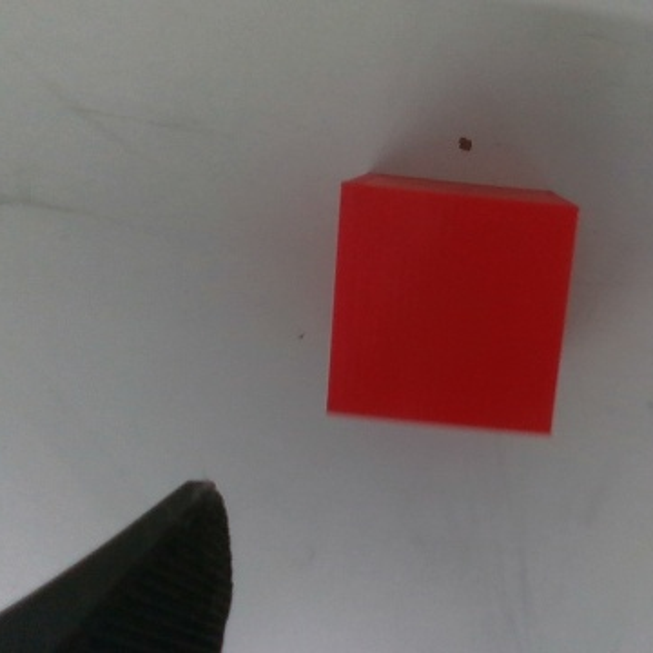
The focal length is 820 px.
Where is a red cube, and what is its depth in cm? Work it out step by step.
Location: (456, 251)
Edge pixels: (438, 421), (461, 184)
Size in the image = sqrt((461 - 438)^2 + (421 - 184)^2) = 238 px
True size: about 4.8 cm
Depth = focal length * true size / size in the image = 820 * 4.8 / 238 = 16.5 cm
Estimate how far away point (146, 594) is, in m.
0.089
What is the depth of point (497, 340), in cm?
16.5
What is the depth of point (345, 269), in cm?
16.2
